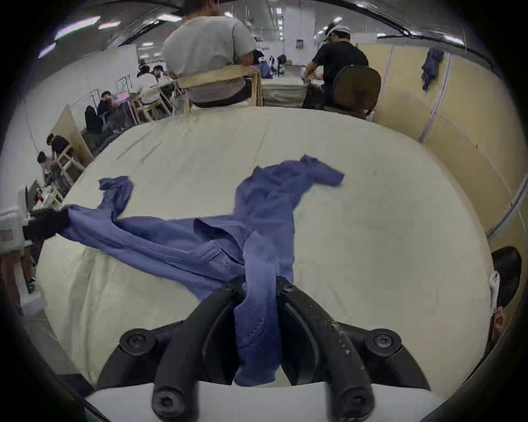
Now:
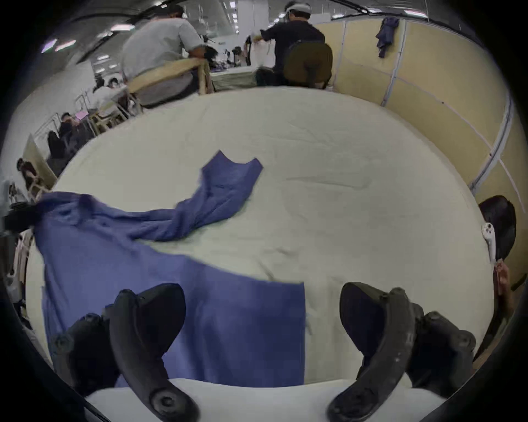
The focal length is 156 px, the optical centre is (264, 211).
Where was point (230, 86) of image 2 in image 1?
[277, 97]
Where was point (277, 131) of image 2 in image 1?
[336, 168]
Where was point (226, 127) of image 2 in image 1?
[290, 153]
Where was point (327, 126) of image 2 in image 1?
[376, 169]
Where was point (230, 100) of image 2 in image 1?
[288, 120]
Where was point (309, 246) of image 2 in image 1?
[358, 277]
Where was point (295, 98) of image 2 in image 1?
[347, 129]
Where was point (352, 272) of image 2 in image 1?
[382, 300]
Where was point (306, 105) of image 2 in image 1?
[357, 140]
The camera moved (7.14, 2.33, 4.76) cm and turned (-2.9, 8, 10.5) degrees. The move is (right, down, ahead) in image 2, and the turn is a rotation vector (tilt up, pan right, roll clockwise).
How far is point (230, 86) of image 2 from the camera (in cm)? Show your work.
Same point in image 1: (277, 97)
Lens distortion: too large to triangulate
Estimated depth ≈ 124.0 cm
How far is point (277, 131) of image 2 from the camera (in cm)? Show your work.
Same point in image 1: (336, 168)
Lens distortion: too large to triangulate
Estimated depth ≈ 28.9 cm
